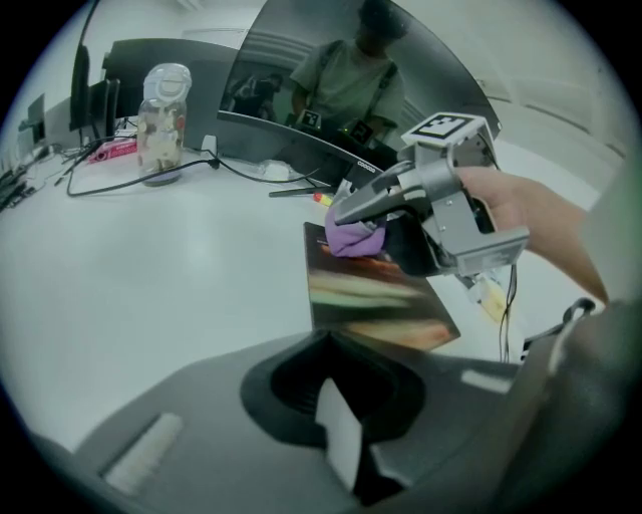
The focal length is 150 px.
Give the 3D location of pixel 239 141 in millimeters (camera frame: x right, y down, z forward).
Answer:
(-213, -292, 297)

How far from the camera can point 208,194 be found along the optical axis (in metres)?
0.189

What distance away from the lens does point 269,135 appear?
0.959ft

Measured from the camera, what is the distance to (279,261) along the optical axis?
154mm

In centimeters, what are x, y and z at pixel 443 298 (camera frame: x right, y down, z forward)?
(22.4, 7.8, 23.4)

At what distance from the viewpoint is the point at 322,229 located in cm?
23.3

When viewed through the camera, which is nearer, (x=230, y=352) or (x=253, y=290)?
(x=230, y=352)

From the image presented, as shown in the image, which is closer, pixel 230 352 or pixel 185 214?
pixel 230 352

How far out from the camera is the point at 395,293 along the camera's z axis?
186mm

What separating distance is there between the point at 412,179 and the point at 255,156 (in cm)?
38.9

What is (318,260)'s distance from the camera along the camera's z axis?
176 millimetres

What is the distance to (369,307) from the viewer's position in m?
0.151

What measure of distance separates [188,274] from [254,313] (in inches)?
2.64

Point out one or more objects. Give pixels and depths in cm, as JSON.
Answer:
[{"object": "cloth", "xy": [353, 238], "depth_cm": 17.6}]

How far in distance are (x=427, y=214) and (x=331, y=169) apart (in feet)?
1.044

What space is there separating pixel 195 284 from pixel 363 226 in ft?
0.564

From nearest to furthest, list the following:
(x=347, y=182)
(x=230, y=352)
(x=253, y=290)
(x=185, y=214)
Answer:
1. (x=230, y=352)
2. (x=253, y=290)
3. (x=185, y=214)
4. (x=347, y=182)

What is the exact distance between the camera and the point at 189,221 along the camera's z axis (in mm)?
139
